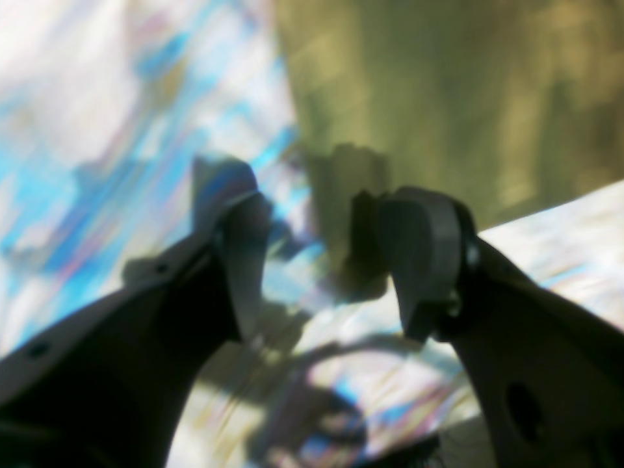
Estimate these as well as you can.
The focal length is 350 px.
> What's the distance to point (x=207, y=130) from the camera position?
131 mm
> Which is nearer to us in this shot, point (x=515, y=236) or point (x=283, y=112)?
point (x=283, y=112)
> Would you say point (x=298, y=324) is behind point (x=474, y=21), depth-wise, from the camera's view? (yes/no)
yes
> What's the straight distance from point (x=32, y=116) over to point (x=298, y=324)?
121 mm
